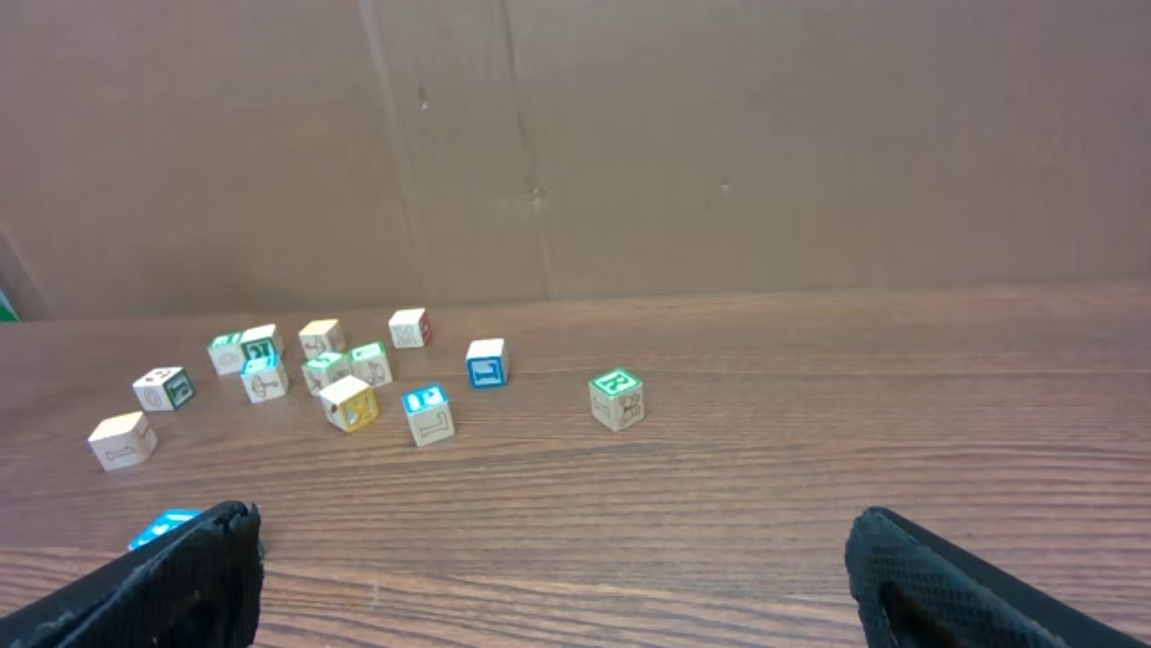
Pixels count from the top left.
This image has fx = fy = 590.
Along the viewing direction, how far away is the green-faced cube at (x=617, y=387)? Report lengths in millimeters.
approx. 420 millimeters
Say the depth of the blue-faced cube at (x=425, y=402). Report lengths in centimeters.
approx. 43.4 centimeters
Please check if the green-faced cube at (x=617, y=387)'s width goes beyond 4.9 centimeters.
no
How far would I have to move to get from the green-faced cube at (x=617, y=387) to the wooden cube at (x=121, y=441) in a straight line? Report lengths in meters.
approx. 0.386 meters
